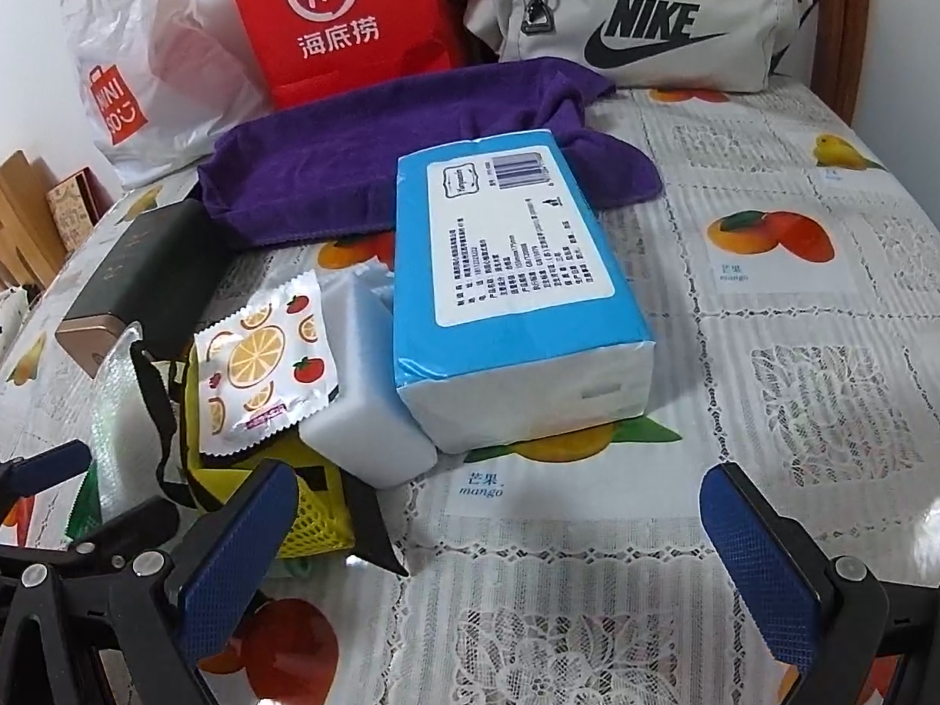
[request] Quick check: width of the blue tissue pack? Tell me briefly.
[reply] Roughly 85 millimetres.
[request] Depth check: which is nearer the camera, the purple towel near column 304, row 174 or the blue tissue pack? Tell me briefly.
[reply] The blue tissue pack.
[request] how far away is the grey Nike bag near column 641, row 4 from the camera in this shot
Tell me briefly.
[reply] That's 355 millimetres.
